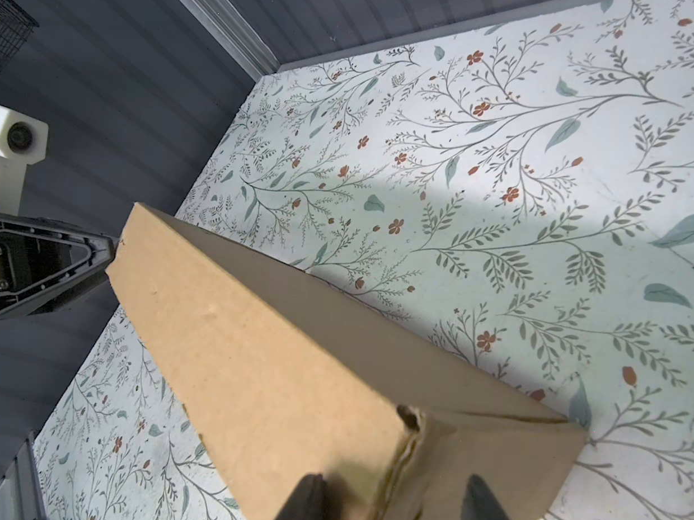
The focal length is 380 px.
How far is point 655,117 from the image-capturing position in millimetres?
241

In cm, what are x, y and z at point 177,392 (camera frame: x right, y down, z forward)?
(-6.7, 5.1, 16.1)

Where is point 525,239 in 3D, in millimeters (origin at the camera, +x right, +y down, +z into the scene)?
(132, -14, 263)

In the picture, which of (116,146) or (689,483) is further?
(116,146)

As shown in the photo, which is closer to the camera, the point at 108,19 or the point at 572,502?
the point at 572,502

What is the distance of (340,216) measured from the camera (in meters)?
0.418

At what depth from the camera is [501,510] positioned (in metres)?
0.073

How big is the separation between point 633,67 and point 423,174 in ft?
0.597

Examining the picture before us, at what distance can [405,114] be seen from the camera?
0.426m

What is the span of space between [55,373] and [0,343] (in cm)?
8.7

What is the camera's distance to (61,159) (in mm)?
651

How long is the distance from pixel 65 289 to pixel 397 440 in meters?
0.288

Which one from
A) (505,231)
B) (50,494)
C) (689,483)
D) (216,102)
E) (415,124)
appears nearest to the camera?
(689,483)

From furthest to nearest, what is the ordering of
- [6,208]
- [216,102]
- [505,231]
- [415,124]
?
1. [216,102]
2. [415,124]
3. [6,208]
4. [505,231]

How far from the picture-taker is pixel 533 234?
26.1 centimetres

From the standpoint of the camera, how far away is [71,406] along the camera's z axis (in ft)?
2.045

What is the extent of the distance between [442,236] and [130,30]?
644 mm

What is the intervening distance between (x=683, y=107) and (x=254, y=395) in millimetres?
309

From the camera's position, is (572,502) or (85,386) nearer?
(572,502)

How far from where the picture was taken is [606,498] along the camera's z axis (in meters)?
0.170

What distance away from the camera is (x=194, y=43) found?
0.734 meters

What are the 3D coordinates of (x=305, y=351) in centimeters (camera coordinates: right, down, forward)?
(-1.2, 2.6, 11.5)

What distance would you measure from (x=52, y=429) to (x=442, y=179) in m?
0.681
